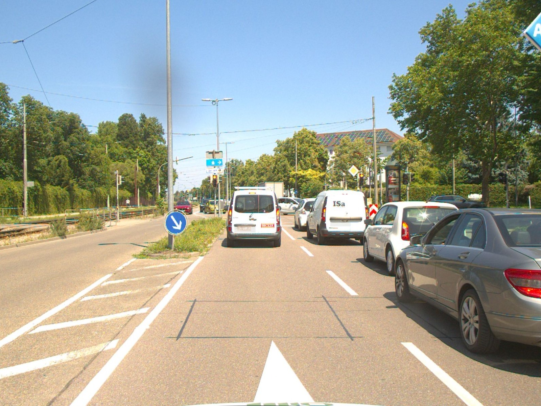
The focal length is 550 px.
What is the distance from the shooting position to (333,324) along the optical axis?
22.0 feet

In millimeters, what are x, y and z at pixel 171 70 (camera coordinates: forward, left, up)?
(15413, 2806, 3565)

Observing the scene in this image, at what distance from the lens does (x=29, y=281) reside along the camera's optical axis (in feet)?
34.2

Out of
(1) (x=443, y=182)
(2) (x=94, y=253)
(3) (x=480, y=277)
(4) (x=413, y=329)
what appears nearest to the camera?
(3) (x=480, y=277)

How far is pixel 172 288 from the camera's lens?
939 centimetres

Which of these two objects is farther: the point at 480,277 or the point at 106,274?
the point at 106,274

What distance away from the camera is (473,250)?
6.01 meters

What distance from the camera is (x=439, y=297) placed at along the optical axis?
6695 mm

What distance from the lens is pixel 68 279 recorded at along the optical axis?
10.6 meters

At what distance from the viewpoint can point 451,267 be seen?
6.36 metres

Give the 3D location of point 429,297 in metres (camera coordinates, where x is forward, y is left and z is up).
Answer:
(7.32, -2.12, -1.20)

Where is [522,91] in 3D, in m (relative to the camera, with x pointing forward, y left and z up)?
(29.95, -13.75, 5.78)

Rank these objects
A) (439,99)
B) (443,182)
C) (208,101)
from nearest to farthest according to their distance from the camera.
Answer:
(208,101), (439,99), (443,182)

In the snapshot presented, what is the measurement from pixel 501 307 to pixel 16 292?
760 cm

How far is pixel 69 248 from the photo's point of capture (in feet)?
59.5

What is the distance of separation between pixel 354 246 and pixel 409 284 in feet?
31.8

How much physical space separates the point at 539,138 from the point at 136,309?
27.7 meters

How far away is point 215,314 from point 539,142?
1068 inches

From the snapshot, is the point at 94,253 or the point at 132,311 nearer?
the point at 132,311

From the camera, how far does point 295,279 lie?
411 inches

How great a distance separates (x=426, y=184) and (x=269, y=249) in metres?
60.6

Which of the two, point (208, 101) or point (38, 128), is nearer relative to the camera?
point (208, 101)

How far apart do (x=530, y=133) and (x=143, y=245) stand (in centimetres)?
4556
